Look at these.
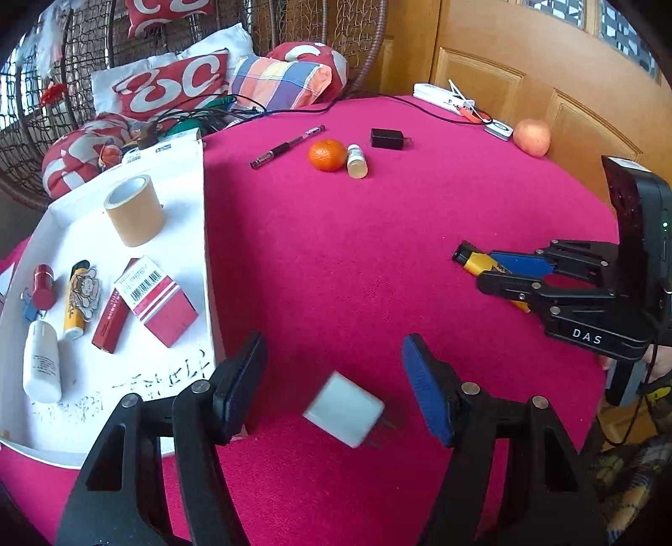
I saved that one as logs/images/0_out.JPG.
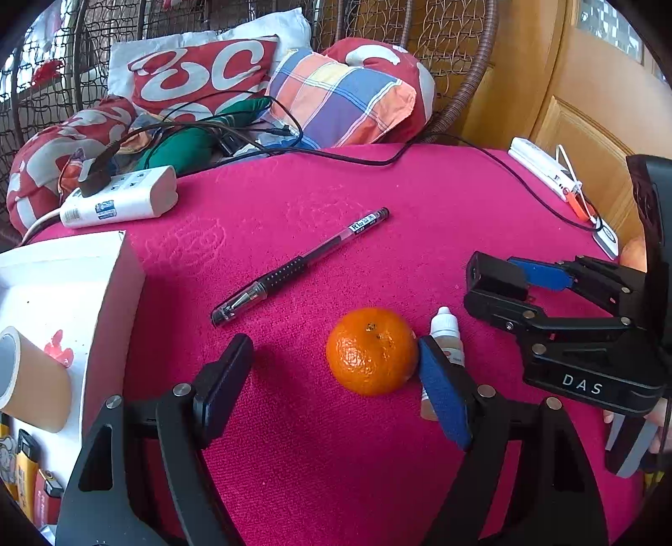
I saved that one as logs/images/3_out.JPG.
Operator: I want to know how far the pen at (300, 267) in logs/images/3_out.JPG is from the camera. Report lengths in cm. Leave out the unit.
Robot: 14.8
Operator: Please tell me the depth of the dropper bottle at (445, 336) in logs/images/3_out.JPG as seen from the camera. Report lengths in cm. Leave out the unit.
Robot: 11.6
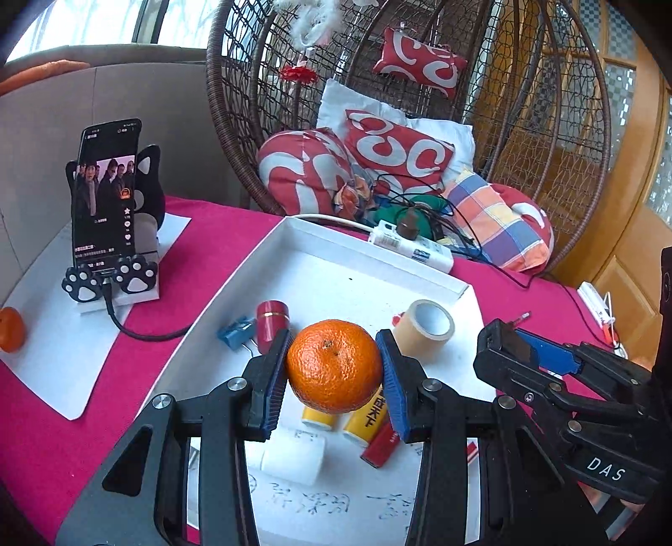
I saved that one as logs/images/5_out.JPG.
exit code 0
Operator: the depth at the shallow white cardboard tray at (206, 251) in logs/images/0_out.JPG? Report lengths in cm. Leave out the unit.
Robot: 14.5
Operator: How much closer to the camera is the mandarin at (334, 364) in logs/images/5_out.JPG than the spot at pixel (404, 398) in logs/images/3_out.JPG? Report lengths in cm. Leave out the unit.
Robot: 2.2
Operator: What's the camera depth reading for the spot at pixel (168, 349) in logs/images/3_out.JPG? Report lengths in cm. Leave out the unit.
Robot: 11.5
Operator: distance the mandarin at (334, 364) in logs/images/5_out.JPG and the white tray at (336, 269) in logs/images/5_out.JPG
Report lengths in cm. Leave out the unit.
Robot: 22.6
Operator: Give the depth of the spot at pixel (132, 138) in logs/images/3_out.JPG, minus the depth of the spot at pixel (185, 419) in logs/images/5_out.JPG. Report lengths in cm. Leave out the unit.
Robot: 23.5
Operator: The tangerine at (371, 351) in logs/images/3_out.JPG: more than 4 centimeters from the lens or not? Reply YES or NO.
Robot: YES
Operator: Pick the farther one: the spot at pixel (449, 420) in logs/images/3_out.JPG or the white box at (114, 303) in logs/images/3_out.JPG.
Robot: white box at (114, 303) in logs/images/3_out.JPG
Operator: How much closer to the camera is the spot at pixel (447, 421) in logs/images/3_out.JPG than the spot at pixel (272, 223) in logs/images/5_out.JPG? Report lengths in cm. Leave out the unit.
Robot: 28.4
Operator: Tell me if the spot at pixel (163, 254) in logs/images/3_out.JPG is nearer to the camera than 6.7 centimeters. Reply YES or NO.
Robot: NO
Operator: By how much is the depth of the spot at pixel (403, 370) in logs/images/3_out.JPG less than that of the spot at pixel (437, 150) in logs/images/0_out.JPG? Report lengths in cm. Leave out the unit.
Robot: 22.6
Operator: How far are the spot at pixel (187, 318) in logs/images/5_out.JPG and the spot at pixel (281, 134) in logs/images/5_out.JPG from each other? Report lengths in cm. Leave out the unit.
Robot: 35.1
